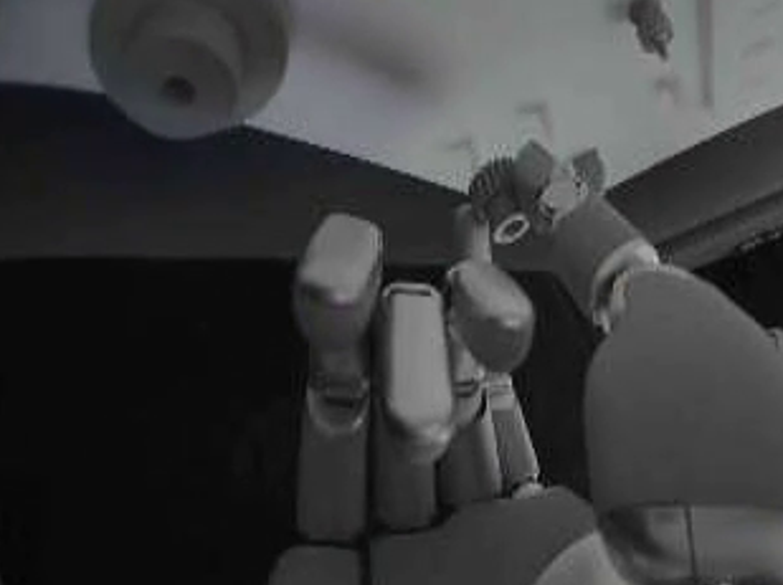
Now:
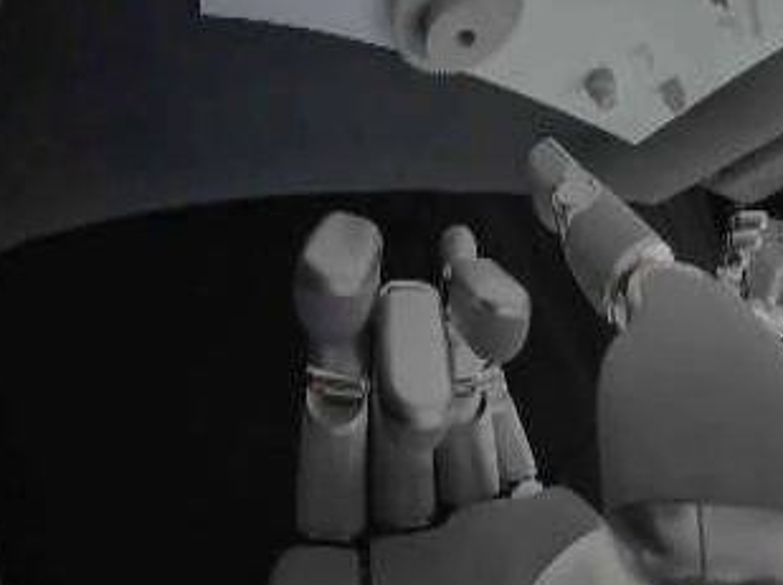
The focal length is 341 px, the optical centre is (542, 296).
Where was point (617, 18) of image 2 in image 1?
[491, 56]
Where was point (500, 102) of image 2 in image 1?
[335, 166]
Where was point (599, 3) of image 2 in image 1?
[456, 28]
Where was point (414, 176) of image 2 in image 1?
[247, 244]
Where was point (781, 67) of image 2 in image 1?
[729, 147]
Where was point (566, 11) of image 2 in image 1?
[399, 37]
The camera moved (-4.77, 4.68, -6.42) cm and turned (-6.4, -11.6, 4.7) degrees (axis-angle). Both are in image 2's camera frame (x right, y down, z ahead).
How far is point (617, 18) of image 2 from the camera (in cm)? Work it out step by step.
Same point in image 1: (491, 56)
Lens distortion: too large to triangulate
Estimated depth: about 17.7 cm
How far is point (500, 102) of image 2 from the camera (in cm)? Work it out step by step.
Same point in image 1: (335, 166)
Lens distortion: too large to triangulate
Estimated depth: about 22.4 cm
